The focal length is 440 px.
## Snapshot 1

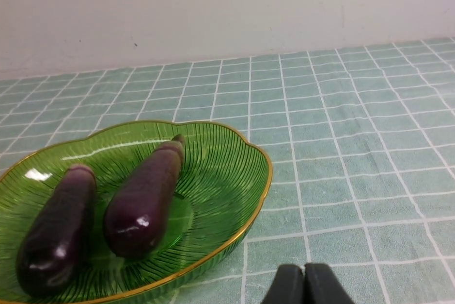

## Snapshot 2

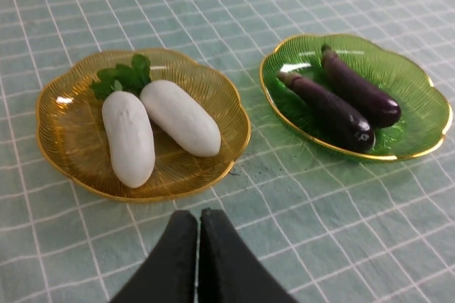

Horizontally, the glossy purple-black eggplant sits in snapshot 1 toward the left.
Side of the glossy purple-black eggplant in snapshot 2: right.
